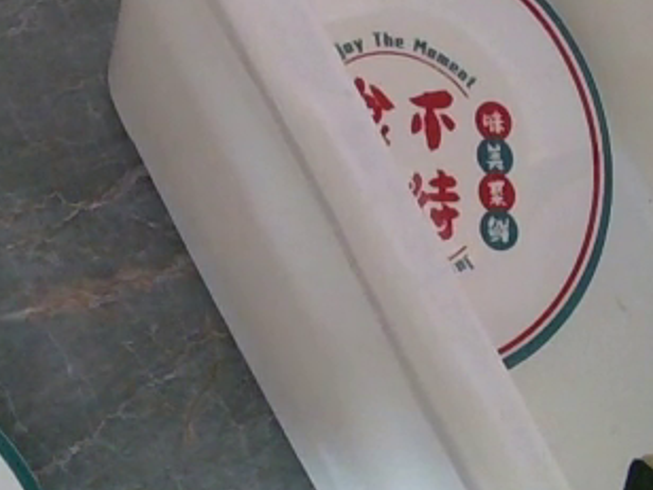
**Quick one: depth of pixel <342, 459> (inches)?**
9.9 inches.

**Measure the straight-line distance from pixel <246, 423> to the bin at pixel <308, 245>. [inches]**
4.9 inches.

**So how far away from us is pixel <246, 423> in this picture (inches)?**
11.8 inches.

**Does pixel <446, 397> lie farther from the camera than the bin at pixel <308, 245>?**
No.

**What's the spatial distance between pixel <446, 397> and pixel <622, 194> (inches)?**
10.5 inches.

**Let me know the depth of pixel <11, 385>. [inches]**
10.7 inches.

**how far apart pixel <11, 385> and pixel <342, 459>
[inches]**
4.4 inches.

